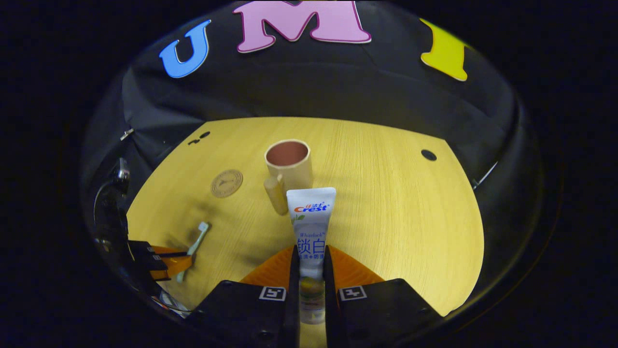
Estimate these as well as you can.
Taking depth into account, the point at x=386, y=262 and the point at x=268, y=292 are 8.7 in apart.
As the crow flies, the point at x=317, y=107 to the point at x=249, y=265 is 21.0 in.
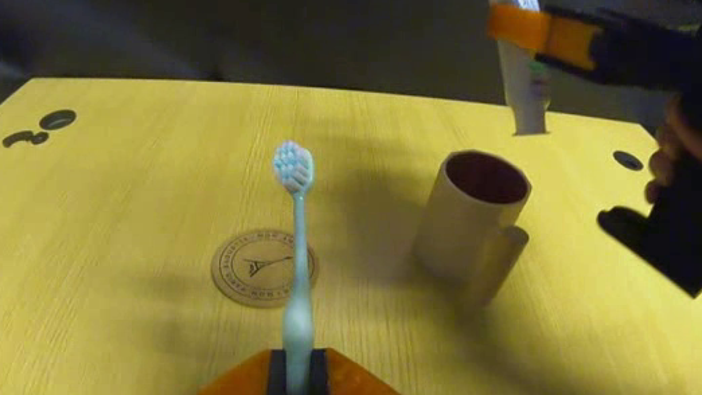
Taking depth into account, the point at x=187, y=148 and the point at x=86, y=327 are 10.3 in apart.
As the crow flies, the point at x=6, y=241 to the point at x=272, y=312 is 10.3 in.
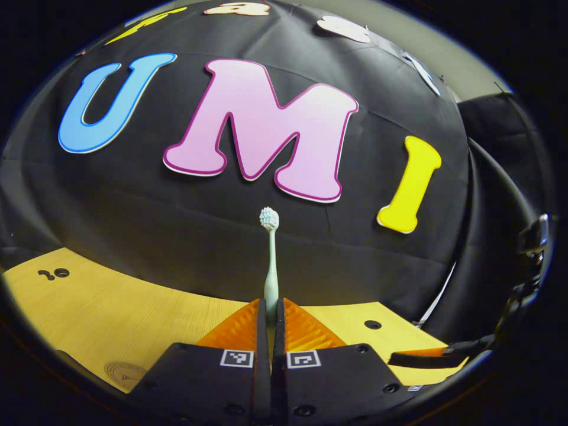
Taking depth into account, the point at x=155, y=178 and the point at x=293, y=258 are 14.0 in apart.
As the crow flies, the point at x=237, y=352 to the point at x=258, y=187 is 12.9 in.
